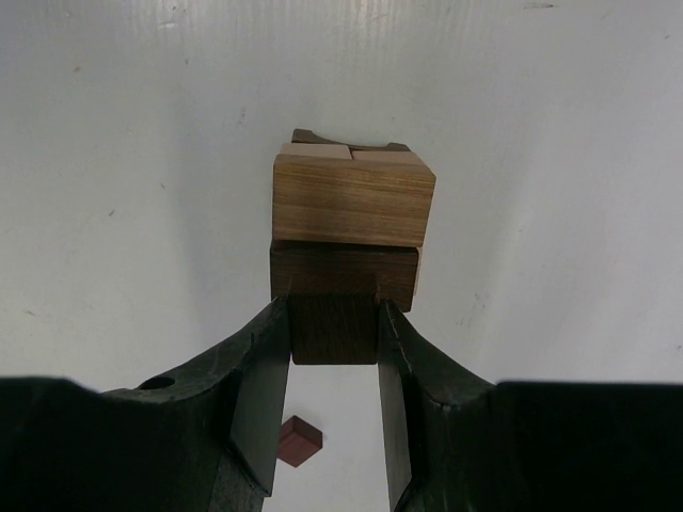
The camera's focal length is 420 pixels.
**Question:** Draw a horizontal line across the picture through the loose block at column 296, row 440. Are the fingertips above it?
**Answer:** yes

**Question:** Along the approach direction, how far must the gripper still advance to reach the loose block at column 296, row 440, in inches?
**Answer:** 0.3 in

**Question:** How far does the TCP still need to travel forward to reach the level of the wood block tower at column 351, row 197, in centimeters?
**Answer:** 3.5 cm

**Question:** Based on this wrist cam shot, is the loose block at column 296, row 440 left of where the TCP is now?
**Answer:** yes

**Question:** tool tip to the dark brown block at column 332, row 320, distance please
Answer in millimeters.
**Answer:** 6 mm

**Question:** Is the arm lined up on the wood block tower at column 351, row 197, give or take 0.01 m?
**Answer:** no

